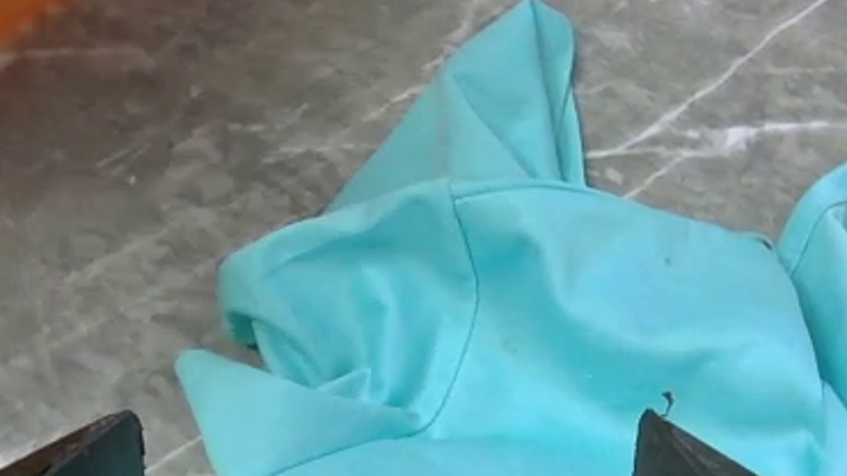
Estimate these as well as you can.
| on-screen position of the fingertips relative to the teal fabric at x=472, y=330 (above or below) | below |
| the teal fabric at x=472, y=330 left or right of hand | right |
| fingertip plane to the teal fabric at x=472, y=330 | 14 cm |
